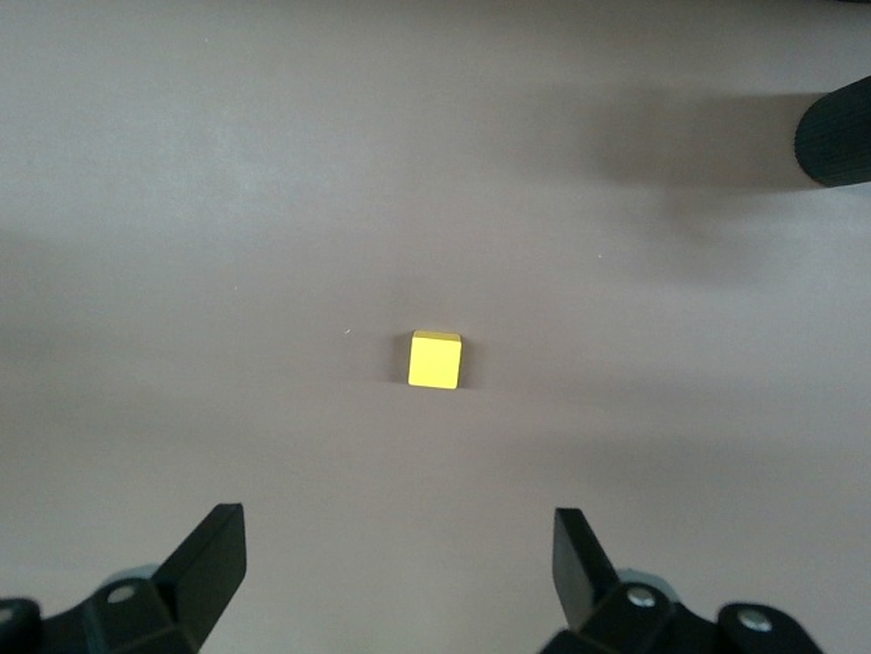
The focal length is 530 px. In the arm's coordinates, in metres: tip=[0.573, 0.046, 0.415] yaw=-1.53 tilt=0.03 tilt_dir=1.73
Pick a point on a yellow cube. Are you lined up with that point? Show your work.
Yellow cube: at (433, 367)
Where the gripper would land: (434, 344)
Offset right in the picture ≈ -0.001 m
Offset up in the picture ≈ -0.023 m
Picture right, in the arm's axes = (cos(yaw), sin(yaw)) = (cos(-1.53), sin(-1.53)) = (0.041, -0.999)
Picture up, in the arm's axes = (-sin(yaw), cos(yaw)) = (0.999, 0.041)
Move = offset right × picture right + offset up × picture up = -0.001 × (0.041, -0.999) + (-0.023) × (0.999, 0.041) = (-0.023, 0.000) m
New position = tip + move = (0.573, 0.046) + (-0.023, 0.000) = (0.550, 0.046) m
Distance to move = √((-0.023)² + 0.000²) = 0.023 m
Lined up (within 0.02 m)? 0.023 ≥ 0.02, so no
